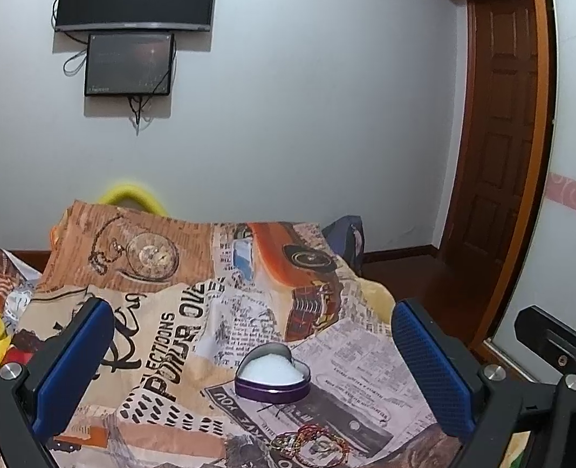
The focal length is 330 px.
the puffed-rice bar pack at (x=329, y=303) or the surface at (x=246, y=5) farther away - puffed-rice bar pack not found
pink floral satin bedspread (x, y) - not in frame
the newspaper-collage printed cloth at (x=165, y=345) z distance from camera - 46.2cm
